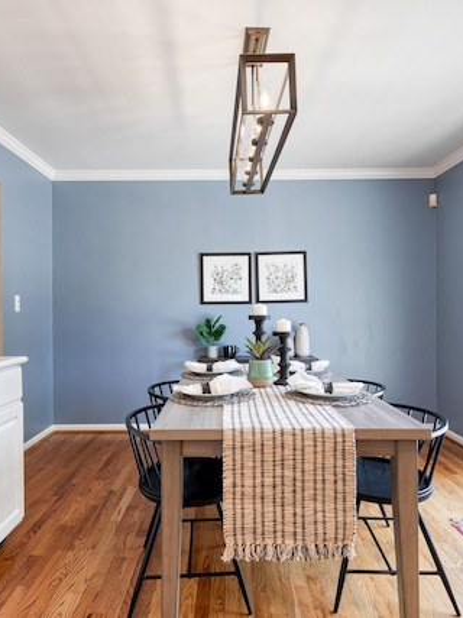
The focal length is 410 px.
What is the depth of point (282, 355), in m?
2.135
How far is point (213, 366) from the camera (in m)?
2.549
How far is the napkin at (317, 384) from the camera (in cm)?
188.4
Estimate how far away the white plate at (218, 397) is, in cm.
179.8
